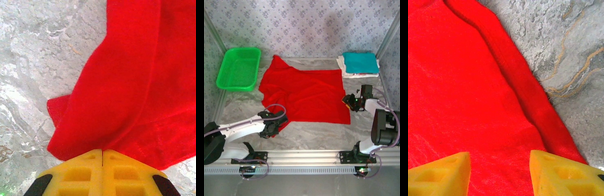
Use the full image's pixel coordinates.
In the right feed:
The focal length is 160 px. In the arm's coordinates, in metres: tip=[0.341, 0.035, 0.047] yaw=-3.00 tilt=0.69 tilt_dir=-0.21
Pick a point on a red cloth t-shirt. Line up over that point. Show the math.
Red cloth t-shirt: at (449, 81)
Going straight down, the gripper lands at: (525, 138)
Error right in the image ≈ -0.082 m
Error up in the image ≈ 0.038 m
Image right, in the arm's axes = (cos(yaw), sin(yaw)) = (cos(-3.00), sin(-3.00)) = (-0.990, -0.141)
Image up, in the arm's axes = (-sin(yaw), cos(yaw)) = (0.141, -0.990)
Move = error right × image right + error up × image up = -0.082 × (-0.990, -0.141) + 0.038 × (0.141, -0.990) = (0.087, -0.026) m
Target = tip + move = (0.341, 0.035) + (0.087, -0.026) = (0.428, 0.009) m
Distance to move = √(0.087² + (-0.026)²) = 0.091 m
Already lined up (within 0.02 m)? 0.091 ≥ 0.02, so no
